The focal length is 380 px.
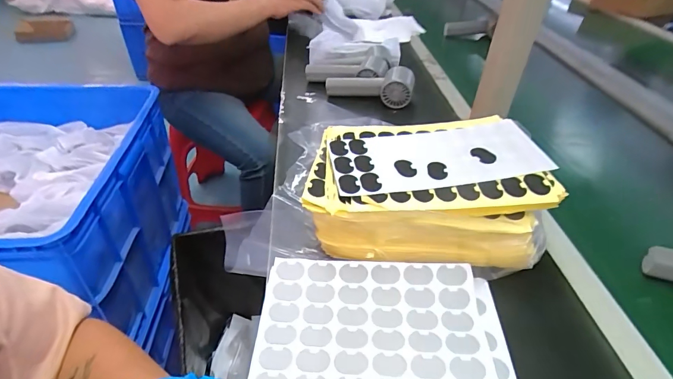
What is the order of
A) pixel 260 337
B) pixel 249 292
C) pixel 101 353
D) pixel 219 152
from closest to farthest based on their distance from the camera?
pixel 101 353 → pixel 260 337 → pixel 249 292 → pixel 219 152

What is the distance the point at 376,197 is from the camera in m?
0.36

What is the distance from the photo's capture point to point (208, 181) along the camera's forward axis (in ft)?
5.96

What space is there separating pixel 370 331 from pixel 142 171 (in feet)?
2.01

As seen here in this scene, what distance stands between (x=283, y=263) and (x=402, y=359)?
0.15 metres

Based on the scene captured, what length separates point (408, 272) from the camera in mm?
384

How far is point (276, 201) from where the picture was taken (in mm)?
494

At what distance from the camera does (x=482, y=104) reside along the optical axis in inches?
24.20

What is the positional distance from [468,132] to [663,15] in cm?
135.8

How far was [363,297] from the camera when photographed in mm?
372

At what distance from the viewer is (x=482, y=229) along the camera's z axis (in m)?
0.36

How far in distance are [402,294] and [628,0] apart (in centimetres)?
148.3

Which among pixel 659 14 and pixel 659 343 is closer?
pixel 659 343

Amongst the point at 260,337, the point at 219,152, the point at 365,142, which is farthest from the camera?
the point at 219,152

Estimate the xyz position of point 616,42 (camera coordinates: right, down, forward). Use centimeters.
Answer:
(100.6, -52.9, 136.8)

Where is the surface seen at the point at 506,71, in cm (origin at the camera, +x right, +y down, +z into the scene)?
(25.1, -17.5, 56.4)

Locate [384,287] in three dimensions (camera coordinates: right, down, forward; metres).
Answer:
(0.048, 0.097, 0.379)

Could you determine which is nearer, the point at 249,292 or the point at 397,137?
the point at 397,137

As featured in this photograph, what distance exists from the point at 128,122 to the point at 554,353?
0.95 meters

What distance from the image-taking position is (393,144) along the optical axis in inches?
17.06

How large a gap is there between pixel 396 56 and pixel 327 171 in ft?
1.65

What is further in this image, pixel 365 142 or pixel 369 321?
pixel 365 142

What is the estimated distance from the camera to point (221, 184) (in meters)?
1.83
